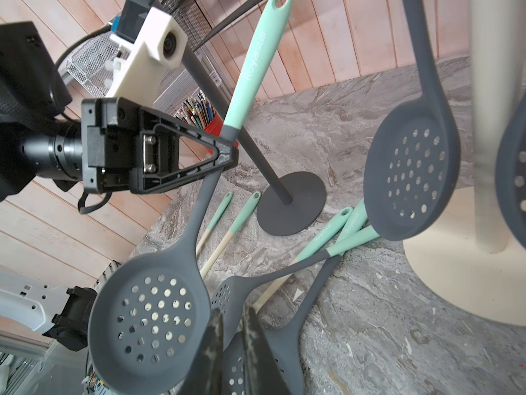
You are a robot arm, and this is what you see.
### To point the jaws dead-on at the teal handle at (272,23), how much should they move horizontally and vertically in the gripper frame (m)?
0.026 m to the right / 0.120 m up

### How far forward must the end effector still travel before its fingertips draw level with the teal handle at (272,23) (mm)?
132 mm

